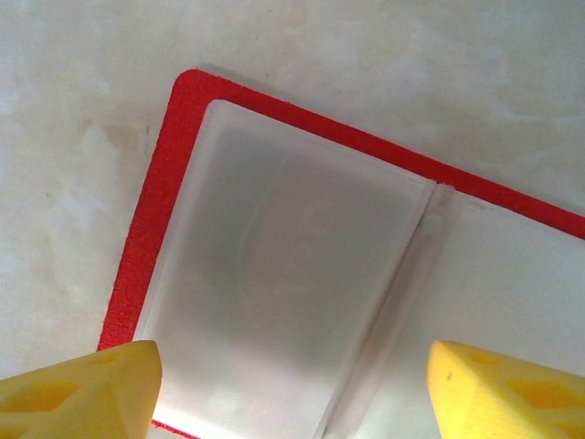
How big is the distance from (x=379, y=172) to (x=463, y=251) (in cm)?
3.2

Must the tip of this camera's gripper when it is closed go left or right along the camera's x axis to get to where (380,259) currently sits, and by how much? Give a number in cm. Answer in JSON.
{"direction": "right", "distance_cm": 2.3}

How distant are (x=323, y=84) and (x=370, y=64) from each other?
0.046 feet

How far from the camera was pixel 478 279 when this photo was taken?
0.099m

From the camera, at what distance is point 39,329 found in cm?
11.5

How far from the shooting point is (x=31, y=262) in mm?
111

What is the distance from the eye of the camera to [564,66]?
0.096 metres

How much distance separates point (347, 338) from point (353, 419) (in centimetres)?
2.5

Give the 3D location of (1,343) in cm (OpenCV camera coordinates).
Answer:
(-9.5, 3.9, 11.6)

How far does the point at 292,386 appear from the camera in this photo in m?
0.104

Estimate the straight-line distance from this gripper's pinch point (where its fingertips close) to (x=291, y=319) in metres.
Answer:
0.012

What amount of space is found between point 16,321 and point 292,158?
10.3cm

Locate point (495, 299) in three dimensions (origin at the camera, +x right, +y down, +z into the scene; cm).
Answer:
(5.7, 2.1, 10.0)

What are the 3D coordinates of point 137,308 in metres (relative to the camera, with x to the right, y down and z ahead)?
(-0.047, 0.026, 0.109)

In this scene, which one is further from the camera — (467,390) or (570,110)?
(570,110)

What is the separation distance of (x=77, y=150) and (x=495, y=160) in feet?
0.396

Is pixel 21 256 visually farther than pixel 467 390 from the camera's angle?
Yes

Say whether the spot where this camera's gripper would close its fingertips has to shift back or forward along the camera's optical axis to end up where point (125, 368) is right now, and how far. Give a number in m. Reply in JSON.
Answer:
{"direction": "back", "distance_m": 0.017}

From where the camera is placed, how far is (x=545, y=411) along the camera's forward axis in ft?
0.196

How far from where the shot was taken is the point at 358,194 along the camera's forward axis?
0.098 metres

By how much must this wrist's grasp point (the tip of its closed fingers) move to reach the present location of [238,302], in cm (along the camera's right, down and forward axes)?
(-1.6, -1.3, 0.8)

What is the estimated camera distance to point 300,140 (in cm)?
10.0

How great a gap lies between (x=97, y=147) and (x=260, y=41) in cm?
5.6

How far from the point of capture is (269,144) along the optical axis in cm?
10.1
